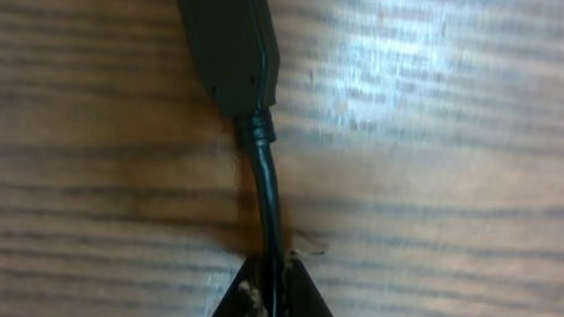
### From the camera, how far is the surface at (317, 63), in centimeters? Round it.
~9 centimeters

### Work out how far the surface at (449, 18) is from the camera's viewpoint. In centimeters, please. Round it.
~8 centimeters

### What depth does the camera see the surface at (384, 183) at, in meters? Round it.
~0.10 meters

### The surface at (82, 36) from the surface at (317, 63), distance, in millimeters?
~53 millimeters

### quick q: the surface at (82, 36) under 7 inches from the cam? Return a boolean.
true

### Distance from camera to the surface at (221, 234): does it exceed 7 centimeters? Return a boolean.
true

